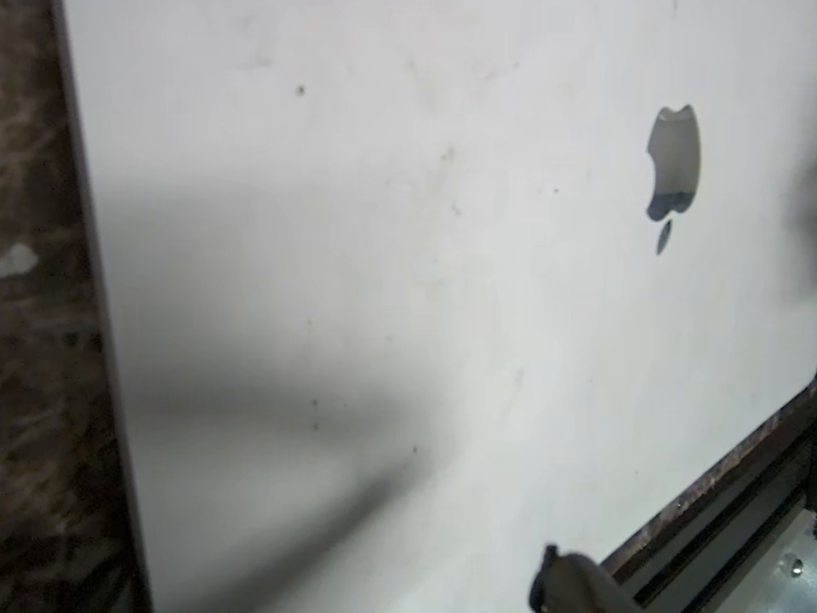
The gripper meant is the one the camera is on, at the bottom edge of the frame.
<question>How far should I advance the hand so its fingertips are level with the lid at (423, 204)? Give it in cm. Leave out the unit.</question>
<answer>3.9</answer>
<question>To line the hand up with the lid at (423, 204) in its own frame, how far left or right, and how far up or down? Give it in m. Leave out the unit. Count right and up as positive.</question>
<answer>0.015, 0.047</answer>
